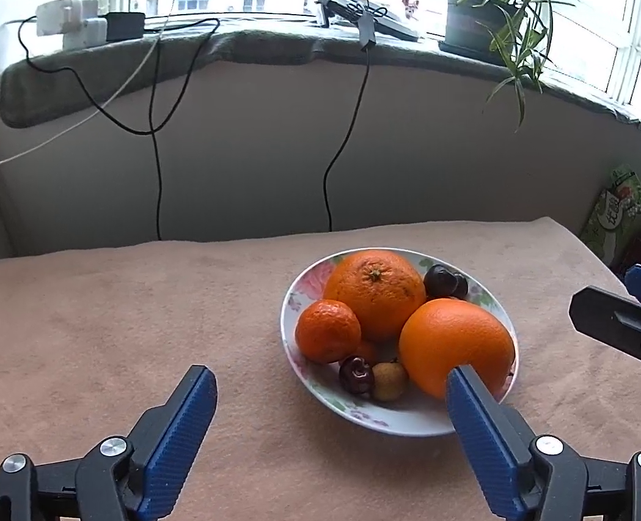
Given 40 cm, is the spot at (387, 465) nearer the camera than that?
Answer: Yep.
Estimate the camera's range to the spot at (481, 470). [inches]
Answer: Its depth is about 2.9 in.
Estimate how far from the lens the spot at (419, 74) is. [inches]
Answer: It's roughly 18.1 in from the lens.
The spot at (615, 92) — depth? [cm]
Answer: The camera is 140.8 cm from the spot at (615, 92).
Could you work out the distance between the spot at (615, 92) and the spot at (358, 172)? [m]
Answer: Roughly 1.937 m.
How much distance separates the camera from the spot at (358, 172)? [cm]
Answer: I'd estimate 52.3 cm.
